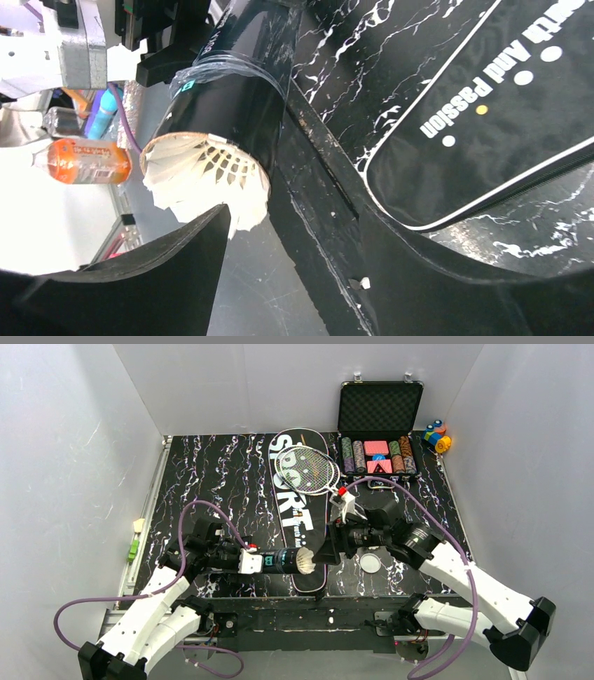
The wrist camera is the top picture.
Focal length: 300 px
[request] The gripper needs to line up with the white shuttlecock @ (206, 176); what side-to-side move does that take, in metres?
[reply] My estimate is 0.05 metres to the left.
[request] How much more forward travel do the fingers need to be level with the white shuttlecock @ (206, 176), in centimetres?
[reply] That'd be 2 centimetres.
